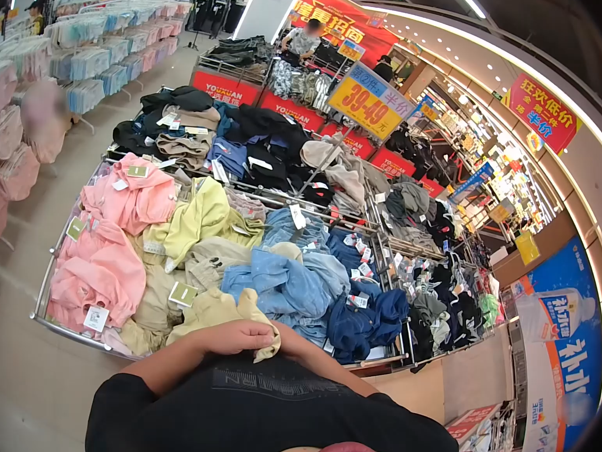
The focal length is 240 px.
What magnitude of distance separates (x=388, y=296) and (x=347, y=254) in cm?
29.9

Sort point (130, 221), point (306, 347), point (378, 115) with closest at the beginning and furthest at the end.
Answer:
point (306, 347)
point (130, 221)
point (378, 115)

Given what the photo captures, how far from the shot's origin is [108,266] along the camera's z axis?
1.714 feet

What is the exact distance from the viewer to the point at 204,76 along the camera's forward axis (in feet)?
6.392

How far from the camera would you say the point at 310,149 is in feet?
4.533

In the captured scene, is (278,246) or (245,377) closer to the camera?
(245,377)

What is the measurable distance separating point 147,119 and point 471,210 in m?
9.504

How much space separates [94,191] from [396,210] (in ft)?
6.035

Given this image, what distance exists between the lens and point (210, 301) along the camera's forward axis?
57.2 cm

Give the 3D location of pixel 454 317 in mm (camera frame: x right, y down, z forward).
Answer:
(1031, 593, 1270)

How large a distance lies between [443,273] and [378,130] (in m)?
1.284

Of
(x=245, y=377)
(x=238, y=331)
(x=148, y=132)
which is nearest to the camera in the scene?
(x=245, y=377)

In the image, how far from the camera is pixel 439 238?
186.4 centimetres

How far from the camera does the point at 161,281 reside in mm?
615

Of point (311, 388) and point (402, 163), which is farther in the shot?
point (402, 163)

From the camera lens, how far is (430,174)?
309.7 cm

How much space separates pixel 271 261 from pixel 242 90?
209.7cm

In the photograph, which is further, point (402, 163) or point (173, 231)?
point (402, 163)

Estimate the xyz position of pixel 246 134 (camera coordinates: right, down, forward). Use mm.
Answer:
(-295, -511, 1247)

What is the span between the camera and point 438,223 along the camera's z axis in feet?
6.419

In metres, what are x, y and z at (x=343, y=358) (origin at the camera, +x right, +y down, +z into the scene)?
(0.179, 0.530, 0.852)

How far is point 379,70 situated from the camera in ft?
11.918

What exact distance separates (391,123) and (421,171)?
8.905ft
